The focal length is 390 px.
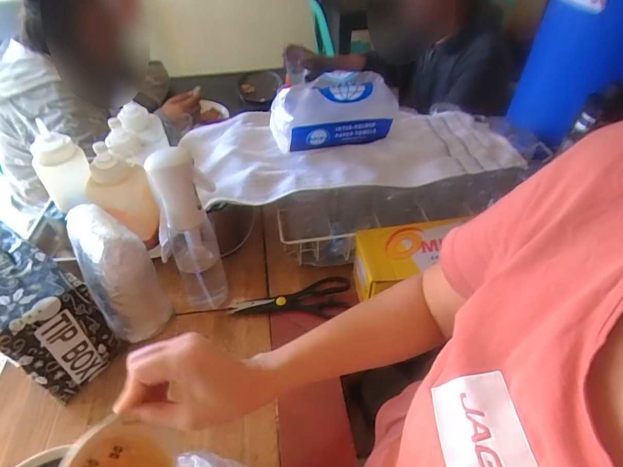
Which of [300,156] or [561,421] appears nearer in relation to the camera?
[561,421]

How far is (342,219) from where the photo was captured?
67.0 centimetres

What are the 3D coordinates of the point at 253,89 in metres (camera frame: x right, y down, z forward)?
(-0.203, -0.506, 1.383)

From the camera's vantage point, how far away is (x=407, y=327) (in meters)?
0.406

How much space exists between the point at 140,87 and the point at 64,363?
3.119ft

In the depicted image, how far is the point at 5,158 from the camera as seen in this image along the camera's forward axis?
1.074m

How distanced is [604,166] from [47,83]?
3.757ft

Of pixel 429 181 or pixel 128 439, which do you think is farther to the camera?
pixel 429 181

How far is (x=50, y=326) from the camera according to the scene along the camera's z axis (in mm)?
467

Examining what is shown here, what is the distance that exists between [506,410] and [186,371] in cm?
23.0

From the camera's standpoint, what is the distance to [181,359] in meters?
0.315

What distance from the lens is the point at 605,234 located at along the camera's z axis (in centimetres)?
20.9

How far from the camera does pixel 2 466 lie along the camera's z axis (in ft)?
1.596

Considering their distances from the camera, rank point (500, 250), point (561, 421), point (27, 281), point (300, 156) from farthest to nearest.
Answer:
point (300, 156), point (27, 281), point (500, 250), point (561, 421)

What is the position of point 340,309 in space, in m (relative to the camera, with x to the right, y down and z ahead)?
(0.047, 0.124, 0.643)

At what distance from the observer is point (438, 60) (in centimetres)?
123.9

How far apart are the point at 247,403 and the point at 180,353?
74 millimetres

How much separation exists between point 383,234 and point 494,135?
0.993 ft

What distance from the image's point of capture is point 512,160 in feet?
2.112

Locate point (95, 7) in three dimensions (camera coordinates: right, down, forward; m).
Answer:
(-0.545, -0.570, 0.991)

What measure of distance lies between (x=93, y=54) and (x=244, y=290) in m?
0.840

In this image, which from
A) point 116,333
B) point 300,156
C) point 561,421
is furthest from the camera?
point 300,156

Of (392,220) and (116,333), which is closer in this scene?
(116,333)
